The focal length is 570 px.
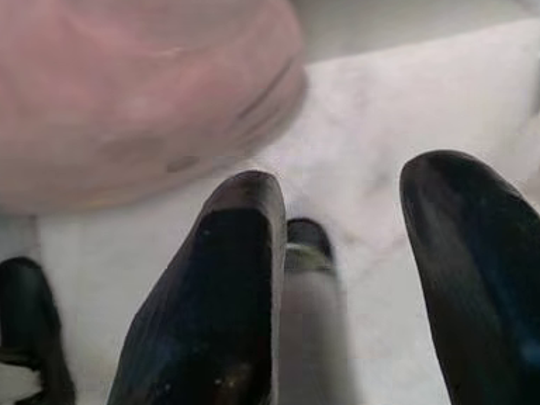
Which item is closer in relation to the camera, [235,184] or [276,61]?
[235,184]

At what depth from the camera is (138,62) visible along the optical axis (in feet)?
1.116

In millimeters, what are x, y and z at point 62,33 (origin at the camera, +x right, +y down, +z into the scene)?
(-120, -98, 317)

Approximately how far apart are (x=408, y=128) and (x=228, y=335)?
0.586m

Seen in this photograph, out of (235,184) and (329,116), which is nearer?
(235,184)

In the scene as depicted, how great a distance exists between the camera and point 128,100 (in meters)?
0.372

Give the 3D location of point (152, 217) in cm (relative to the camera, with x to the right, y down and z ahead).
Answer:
(-13.5, 1.5, 65.2)

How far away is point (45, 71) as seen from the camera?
34.0cm

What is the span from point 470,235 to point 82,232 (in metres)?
0.641

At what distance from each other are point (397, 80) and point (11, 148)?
40.2cm

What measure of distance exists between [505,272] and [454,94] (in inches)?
23.16

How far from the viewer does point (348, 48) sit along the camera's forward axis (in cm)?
61.7

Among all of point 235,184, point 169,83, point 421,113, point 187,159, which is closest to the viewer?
point 235,184

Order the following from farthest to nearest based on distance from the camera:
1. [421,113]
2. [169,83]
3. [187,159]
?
[421,113] → [187,159] → [169,83]

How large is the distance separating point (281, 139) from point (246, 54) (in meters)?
0.252

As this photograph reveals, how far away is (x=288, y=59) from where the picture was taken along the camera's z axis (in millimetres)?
454

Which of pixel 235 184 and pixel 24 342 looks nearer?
pixel 235 184

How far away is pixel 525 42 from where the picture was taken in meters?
0.608

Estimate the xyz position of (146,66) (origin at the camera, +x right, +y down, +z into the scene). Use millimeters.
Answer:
(-77, -85, 345)

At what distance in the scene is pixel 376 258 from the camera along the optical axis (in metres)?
0.641

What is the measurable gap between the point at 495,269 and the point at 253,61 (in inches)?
13.92

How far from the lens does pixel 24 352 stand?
24.63 inches

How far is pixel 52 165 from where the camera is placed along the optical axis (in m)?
0.426
